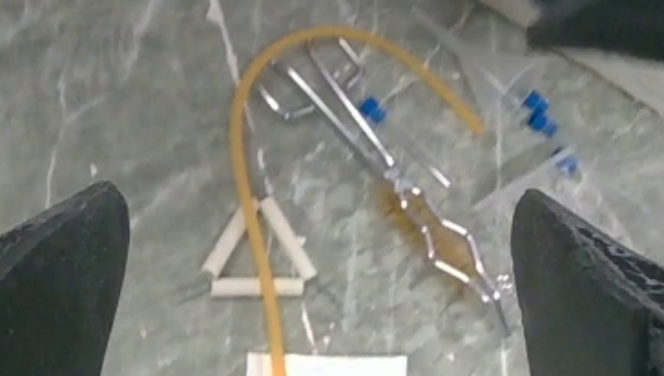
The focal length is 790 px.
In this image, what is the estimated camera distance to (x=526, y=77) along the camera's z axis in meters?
0.591

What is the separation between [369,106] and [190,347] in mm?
194

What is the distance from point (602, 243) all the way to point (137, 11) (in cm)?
44.2

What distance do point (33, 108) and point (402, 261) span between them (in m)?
0.243

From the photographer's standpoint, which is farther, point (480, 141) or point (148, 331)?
point (480, 141)

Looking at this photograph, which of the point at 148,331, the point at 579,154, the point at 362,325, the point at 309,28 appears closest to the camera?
the point at 148,331

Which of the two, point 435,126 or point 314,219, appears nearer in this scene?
point 314,219

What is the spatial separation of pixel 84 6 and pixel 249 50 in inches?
4.24

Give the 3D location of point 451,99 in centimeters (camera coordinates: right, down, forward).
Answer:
(8.6, -6.4, 56.1)

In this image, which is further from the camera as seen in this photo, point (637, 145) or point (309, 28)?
point (637, 145)

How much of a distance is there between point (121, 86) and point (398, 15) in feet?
0.685

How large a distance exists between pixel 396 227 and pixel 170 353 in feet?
0.530

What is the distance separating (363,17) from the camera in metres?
0.560

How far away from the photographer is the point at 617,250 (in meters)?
0.109

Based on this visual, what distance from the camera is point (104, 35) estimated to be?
0.491 meters

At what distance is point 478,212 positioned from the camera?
53.9 centimetres

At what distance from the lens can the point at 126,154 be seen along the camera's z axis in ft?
1.551

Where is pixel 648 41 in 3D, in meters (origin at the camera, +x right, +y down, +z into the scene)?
(0.128, -0.059, 0.311)

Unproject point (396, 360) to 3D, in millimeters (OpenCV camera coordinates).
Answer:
(39, 102, 482)

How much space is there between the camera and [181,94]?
19.50 inches

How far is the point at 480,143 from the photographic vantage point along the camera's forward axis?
1.833ft

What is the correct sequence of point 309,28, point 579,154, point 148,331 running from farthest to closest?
point 579,154 → point 309,28 → point 148,331

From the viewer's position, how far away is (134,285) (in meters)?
0.451
